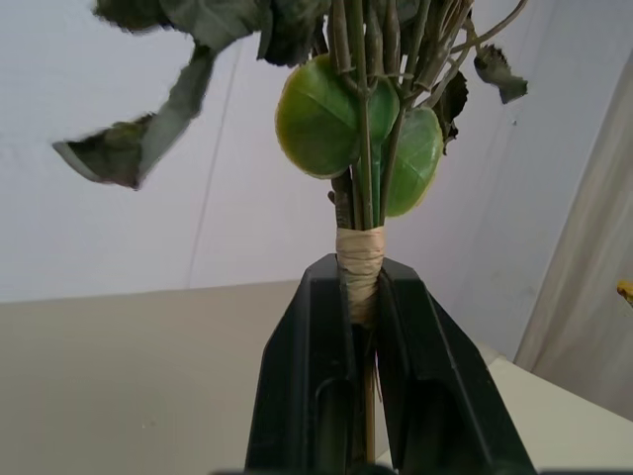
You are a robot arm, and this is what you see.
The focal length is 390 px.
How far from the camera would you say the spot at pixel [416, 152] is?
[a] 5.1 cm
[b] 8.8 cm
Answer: b
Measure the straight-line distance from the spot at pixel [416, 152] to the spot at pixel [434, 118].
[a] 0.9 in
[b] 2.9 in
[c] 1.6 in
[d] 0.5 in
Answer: d
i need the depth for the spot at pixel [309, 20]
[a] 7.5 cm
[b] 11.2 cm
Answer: a
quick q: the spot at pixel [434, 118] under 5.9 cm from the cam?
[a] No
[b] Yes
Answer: a
